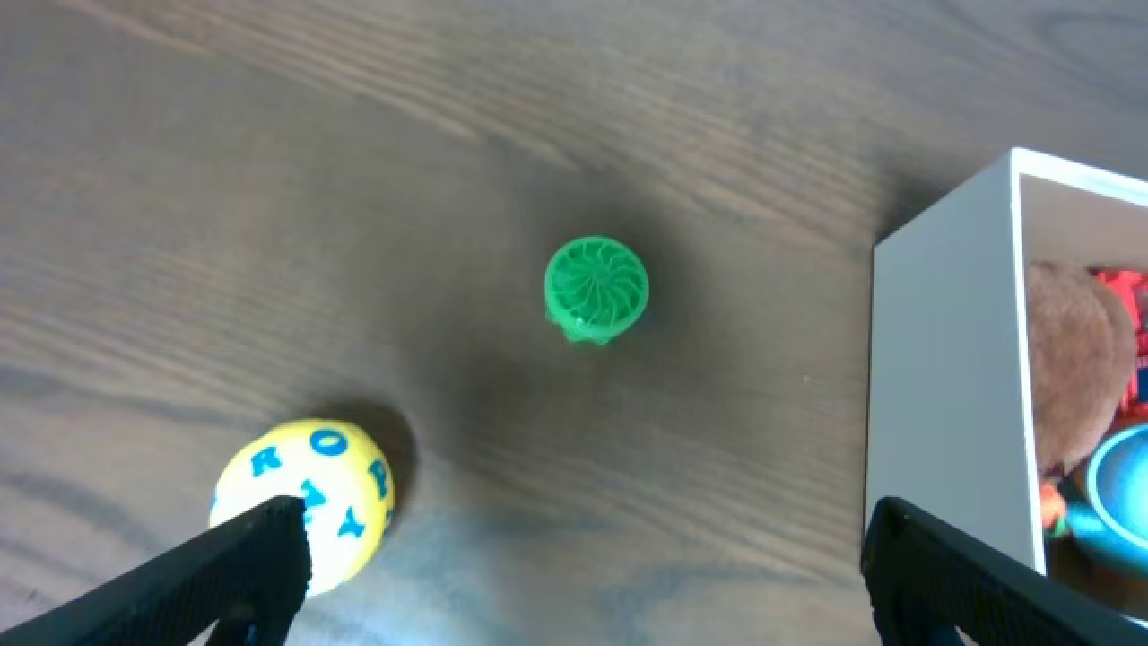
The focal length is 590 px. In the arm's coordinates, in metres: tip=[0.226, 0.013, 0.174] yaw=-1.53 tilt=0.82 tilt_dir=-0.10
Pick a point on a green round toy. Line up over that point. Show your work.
Green round toy: pixel (596, 286)
Going straight down, the gripper lands at: (514, 537)
Offset right in the picture ≈ 0.033 m
Offset up in the picture ≈ 0.116 m
Picture right, in the arm's axes = (cos(yaw), sin(yaw)) = (cos(-1.53), sin(-1.53)) = (0.041, -0.999)
Picture up, in the arm's axes = (-sin(yaw), cos(yaw)) = (0.999, 0.041)
Move = offset right × picture right + offset up × picture up = 0.033 × (0.041, -0.999) + 0.116 × (0.999, 0.041) = (0.117, -0.028) m
Goal = tip + move = (0.226, 0.013) + (0.117, -0.028) = (0.343, -0.015) m
Distance to move = √(0.117² + (-0.028)²) = 0.120 m
Lined up to begin with (within 0.02 m)? 0.120 ≥ 0.02, so no
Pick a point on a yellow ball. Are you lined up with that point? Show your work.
Yellow ball: pixel (316, 460)
Going straight down, the gripper lands at: (514, 537)
Offset right in the picture ≈ -0.076 m
Offset up in the picture ≈ 0.025 m
Picture right, in the arm's axes = (cos(yaw), sin(yaw)) = (cos(-1.53), sin(-1.53)) = (0.041, -0.999)
Picture up, in the arm's axes = (-sin(yaw), cos(yaw)) = (0.999, 0.041)
Move = offset right × picture right + offset up × picture up = -0.076 × (0.041, -0.999) + 0.025 × (0.999, 0.041) = (0.022, 0.077) m
Goal = tip + move = (0.226, 0.013) + (0.022, 0.077) = (0.248, 0.090) m
Distance to move = √(0.022² + 0.077²) = 0.080 m
Lined up (within 0.02 m)? 0.080 ≥ 0.02, so no
